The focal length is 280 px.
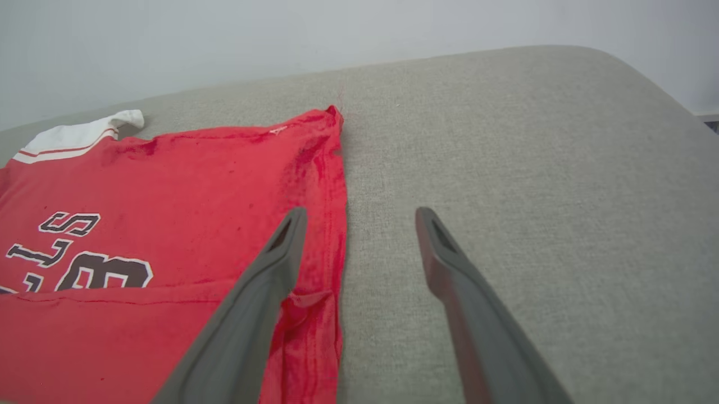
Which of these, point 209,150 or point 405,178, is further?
point 209,150

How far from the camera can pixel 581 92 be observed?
27.2cm

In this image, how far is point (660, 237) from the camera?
0.169 metres

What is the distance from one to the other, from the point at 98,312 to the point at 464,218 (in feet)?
0.860

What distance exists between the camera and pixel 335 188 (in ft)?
0.711

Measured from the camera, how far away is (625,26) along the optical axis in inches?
18.64

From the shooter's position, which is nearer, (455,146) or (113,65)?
(455,146)

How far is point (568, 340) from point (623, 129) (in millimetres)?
206

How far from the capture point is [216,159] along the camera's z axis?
26.2 cm

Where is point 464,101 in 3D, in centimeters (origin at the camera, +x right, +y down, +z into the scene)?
(10.9, -9.9, 28.0)

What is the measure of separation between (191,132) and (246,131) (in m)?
0.068

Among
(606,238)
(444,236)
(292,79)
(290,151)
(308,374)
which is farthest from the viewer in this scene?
(292,79)

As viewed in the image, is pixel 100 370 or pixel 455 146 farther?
pixel 455 146

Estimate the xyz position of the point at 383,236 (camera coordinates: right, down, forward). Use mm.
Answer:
(18, 27, 190)

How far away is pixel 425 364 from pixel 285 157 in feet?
0.588

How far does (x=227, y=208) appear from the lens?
0.716 ft

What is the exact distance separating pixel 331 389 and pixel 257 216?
0.125 m

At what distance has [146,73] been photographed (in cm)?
54.4

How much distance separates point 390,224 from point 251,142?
0.162 m

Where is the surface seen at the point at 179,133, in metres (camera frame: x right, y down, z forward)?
(-0.191, -0.068, 0.288)

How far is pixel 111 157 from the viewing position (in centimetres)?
28.1

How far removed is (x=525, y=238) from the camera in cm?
17.9

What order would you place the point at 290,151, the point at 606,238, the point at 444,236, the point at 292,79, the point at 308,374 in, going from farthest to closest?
1. the point at 292,79
2. the point at 290,151
3. the point at 606,238
4. the point at 308,374
5. the point at 444,236
